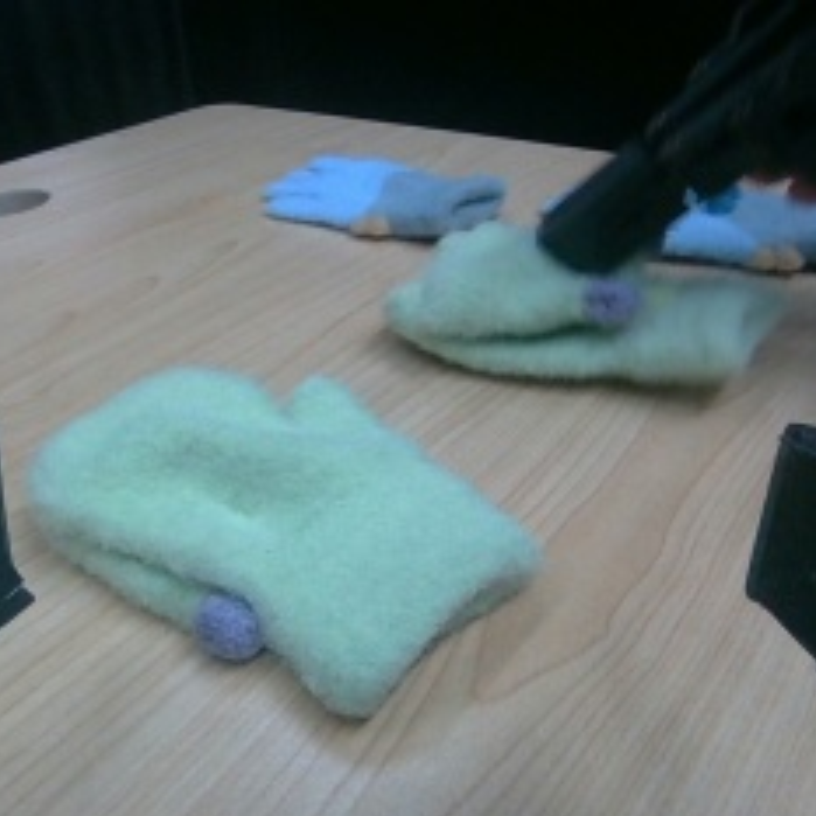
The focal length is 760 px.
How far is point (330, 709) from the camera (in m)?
0.146
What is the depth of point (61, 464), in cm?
18.2
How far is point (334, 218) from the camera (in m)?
0.363
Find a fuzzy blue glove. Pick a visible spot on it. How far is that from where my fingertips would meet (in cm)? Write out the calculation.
Where the fingertips would meet: pixel (377, 464), depth ≈ 11.2 cm
Fuzzy blue glove: pixel (365, 197), depth ≈ 37.2 cm
Forward = object depth − fingertip depth = 37.2 − 11.2 = 26.0 cm
Right of the fingertips ≈ 1.9 cm
Down from the fingertips ≈ -11.5 cm
Distance = √(forward² + right² + down²) = √(26.0² + 1.9² + (-11.5)²) = 28.5 cm
